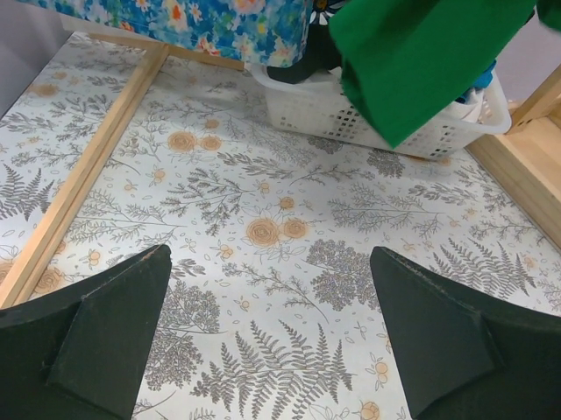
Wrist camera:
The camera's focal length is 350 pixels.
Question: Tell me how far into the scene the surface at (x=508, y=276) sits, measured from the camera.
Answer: Approximately 0.438 metres

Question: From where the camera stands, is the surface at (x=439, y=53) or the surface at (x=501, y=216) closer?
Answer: The surface at (x=439, y=53)

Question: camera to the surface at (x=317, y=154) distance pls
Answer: Approximately 0.508 metres

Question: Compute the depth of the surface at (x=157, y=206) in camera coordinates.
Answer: Approximately 0.423 metres

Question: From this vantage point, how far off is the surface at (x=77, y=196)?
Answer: Approximately 0.396 metres

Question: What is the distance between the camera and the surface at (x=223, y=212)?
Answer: Approximately 0.431 metres

